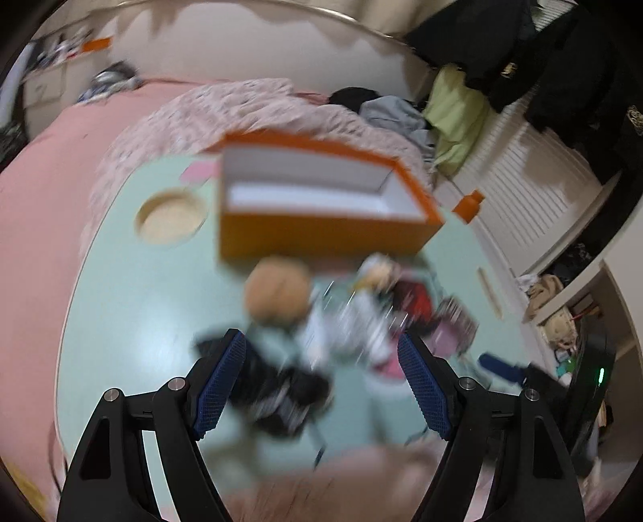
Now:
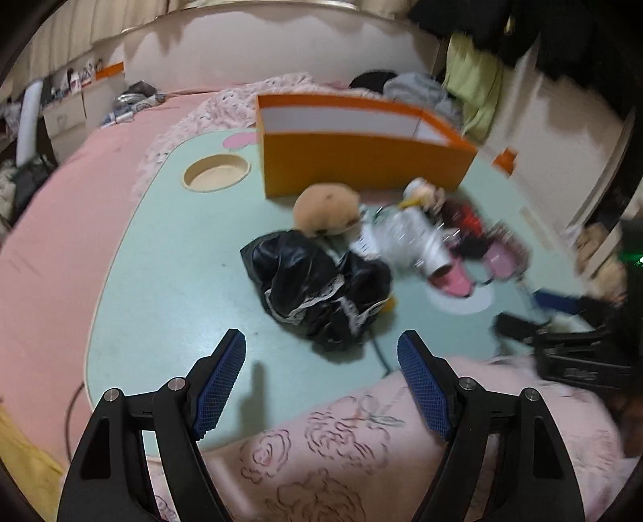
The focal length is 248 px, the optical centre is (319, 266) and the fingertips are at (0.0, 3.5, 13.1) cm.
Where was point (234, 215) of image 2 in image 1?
[185, 280]
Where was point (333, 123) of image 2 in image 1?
[301, 168]
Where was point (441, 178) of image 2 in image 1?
[401, 246]
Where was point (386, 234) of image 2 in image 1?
[333, 328]
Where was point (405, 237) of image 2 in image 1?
[352, 328]
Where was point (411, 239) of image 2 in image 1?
[358, 329]
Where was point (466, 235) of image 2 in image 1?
[414, 320]
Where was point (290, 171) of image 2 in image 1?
[246, 239]
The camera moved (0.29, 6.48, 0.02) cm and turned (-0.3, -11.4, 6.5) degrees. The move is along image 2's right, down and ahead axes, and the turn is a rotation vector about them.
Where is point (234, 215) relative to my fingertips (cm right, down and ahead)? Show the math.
Match in image 1: (185, 280)
Lens distortion: too large to triangulate
Depth ≈ 20.1 cm
Right of the camera ≈ -7.3 cm
Down from the camera ≈ -4.4 cm
From the fingertips = (right, down, depth) − fingertips = (-7.3, -4.4, 20.1) − (0.0, 3.5, 13.1) = (-7.3, -7.9, 7.0) cm
Between the fingers? no
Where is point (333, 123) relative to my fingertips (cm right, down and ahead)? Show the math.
Match in image 1: (301, 168)
Lens distortion: too large to triangulate
Depth ≈ 28.3 cm
Right of the camera ≈ 1.9 cm
Down from the camera ≈ -18.6 cm
From the fingertips = (right, down, depth) − fingertips = (1.9, -18.6, 28.3) − (0.0, 3.5, 13.1) = (1.9, -22.1, 15.2) cm
Between the fingers? no
